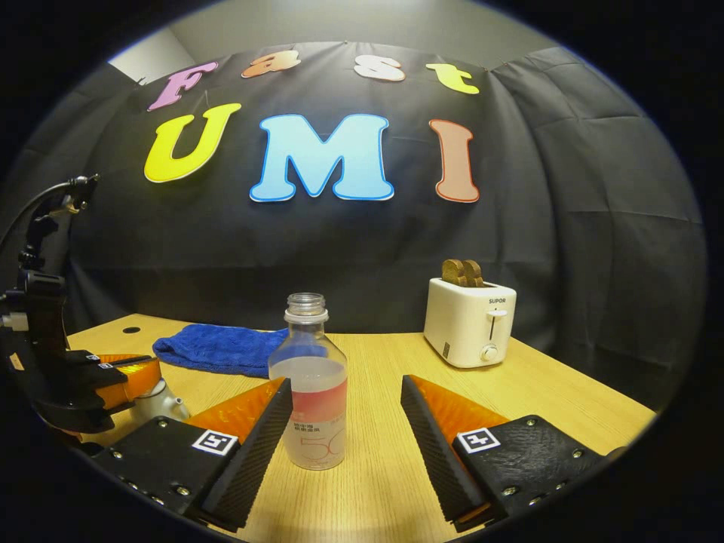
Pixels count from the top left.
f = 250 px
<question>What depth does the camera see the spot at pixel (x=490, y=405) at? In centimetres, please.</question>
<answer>25.1 centimetres</answer>
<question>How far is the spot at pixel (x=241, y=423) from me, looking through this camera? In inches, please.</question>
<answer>3.1 inches</answer>
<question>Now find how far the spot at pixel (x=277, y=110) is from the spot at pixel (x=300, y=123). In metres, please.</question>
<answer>0.111 metres</answer>
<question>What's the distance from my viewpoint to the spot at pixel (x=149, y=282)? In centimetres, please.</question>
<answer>52.3 centimetres</answer>
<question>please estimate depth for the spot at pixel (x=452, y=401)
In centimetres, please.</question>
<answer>10.2 centimetres</answer>
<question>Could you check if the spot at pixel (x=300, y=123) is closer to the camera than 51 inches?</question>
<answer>yes</answer>
